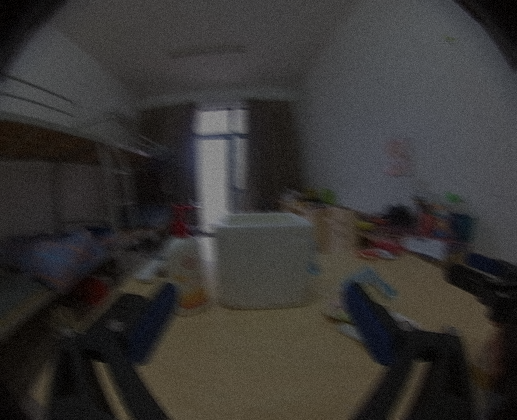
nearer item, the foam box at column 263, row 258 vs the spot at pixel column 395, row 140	The foam box at column 263, row 258.
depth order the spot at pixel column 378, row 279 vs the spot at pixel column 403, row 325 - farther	The spot at pixel column 378, row 279.
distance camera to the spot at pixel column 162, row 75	2.52 metres.
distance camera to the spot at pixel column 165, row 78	2.63 metres.
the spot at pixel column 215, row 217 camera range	3.95 metres.
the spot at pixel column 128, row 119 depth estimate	2.76 metres.
